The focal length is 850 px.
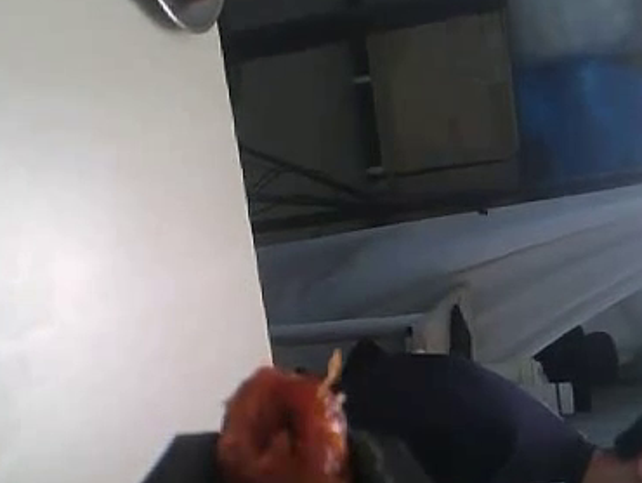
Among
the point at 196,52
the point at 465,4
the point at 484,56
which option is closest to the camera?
the point at 196,52

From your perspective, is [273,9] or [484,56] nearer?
[273,9]

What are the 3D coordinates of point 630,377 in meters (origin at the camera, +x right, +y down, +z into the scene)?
(1.287, 0.569, 3.624)

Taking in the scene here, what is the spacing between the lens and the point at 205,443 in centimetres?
11.0

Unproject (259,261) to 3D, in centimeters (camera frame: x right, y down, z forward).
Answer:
(-17.7, 5.7, 244.3)

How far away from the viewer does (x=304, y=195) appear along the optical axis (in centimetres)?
254.9

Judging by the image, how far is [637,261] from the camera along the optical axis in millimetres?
2220

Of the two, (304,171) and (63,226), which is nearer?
(63,226)

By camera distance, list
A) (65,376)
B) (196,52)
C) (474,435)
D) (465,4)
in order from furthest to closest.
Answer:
1. (465,4)
2. (474,435)
3. (196,52)
4. (65,376)

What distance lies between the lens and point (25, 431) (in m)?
0.47

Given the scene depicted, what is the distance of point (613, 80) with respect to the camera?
3532mm

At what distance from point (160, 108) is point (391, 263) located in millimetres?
1669

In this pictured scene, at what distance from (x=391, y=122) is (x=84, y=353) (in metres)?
3.25

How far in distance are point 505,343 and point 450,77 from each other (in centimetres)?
166.7

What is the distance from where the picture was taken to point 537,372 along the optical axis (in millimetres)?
2109

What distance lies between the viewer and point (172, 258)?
661 millimetres

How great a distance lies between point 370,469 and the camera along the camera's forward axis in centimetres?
10.5

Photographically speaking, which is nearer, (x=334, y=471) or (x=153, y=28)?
(x=334, y=471)

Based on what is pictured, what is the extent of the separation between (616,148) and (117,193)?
3255 mm

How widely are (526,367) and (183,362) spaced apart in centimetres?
164.7

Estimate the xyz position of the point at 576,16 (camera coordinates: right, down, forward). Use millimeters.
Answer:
(1030, -905, 3553)

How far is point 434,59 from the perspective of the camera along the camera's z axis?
3646mm

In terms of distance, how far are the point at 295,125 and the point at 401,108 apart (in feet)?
1.76
